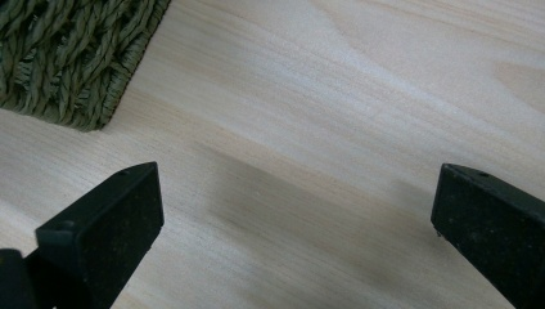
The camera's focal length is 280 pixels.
What's the camera's distance to the spot at pixel (106,139)?
129 mm
Are the camera and the spot at pixel (242,292) separated by more than 80 mm? Reply YES or NO.
YES
which one is more distant the spot at pixel (71,79) or the spot at pixel (147,23)
The spot at pixel (147,23)
Quick check: how far is the spot at pixel (106,139) from the spot at pixel (374,193)?
122 mm
